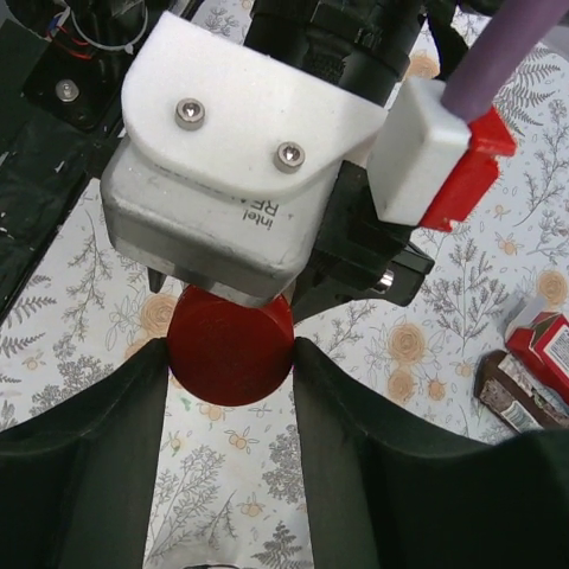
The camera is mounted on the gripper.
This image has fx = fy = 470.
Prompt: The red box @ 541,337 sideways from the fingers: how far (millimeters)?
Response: 294 mm right.

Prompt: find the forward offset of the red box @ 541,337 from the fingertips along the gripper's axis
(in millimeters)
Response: 170 mm in the pointing direction.

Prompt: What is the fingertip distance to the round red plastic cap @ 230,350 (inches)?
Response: 0.4 in in a straight line.

